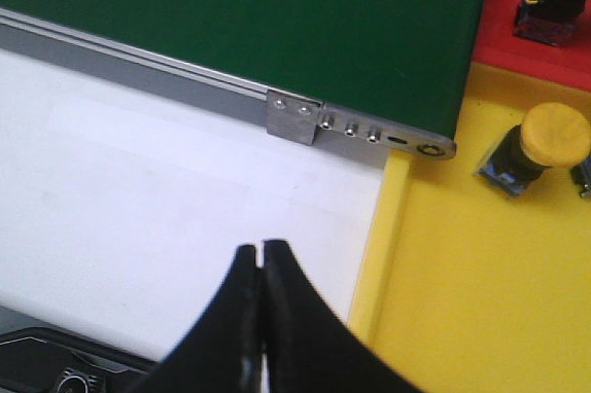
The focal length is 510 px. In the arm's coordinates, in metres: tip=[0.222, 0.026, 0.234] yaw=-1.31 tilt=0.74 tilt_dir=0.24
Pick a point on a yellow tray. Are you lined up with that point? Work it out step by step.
Yellow tray: pixel (473, 302)
Where the gripper would land, going straight down: (266, 325)
Offset right in the picture ≈ 0.130 m
Offset up in the picture ≈ 0.011 m
Picture right, in the arm's axes = (cos(yaw), sin(yaw)) = (cos(-1.31), sin(-1.31)) = (0.258, -0.966)
Picture up, in the arm's axes = (-sin(yaw), cos(yaw)) = (0.966, 0.258)
Move = offset right * picture right + offset up * picture up = 0.130 * (0.258, -0.966) + 0.011 * (0.966, 0.258) = (0.044, -0.123) m
Goal = tip + move = (0.222, 0.026) + (0.044, -0.123) = (0.266, -0.097) m
Length of the move = sqrt(0.044^2 + (-0.123)^2) = 0.131 m
Lined up (within 0.02 m)? 0.131 >= 0.02, so no
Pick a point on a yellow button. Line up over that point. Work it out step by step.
Yellow button: pixel (555, 133)
Where the gripper would land, going straight down: (266, 325)
Offset right in the picture ≈ 0.161 m
Offset up in the picture ≈ 0.094 m
Picture right, in the arm's axes = (cos(yaw), sin(yaw)) = (cos(-1.31), sin(-1.31)) = (0.258, -0.966)
Picture up, in the arm's axes = (-sin(yaw), cos(yaw)) = (0.966, 0.258)
Move = offset right * picture right + offset up * picture up = 0.161 * (0.258, -0.966) + 0.094 * (0.966, 0.258) = (0.132, -0.131) m
Goal = tip + move = (0.222, 0.026) + (0.132, -0.131) = (0.354, -0.105) m
Length of the move = sqrt(0.132^2 + (-0.131)^2) = 0.186 m
Lined up before moving (within 0.02 m)? 0.186 >= 0.02, so no
